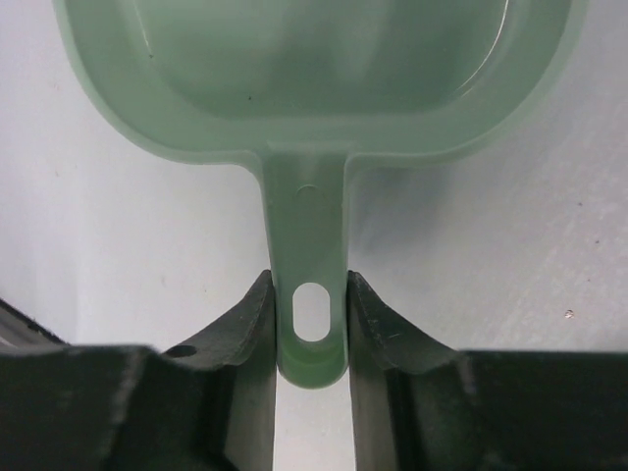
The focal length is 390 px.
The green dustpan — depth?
Along the camera's viewing axis, the green dustpan is 0.139 m out.
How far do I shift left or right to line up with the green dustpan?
Seen from the wrist camera, the green dustpan is offset from the fingertips by 0.002 m to the left.
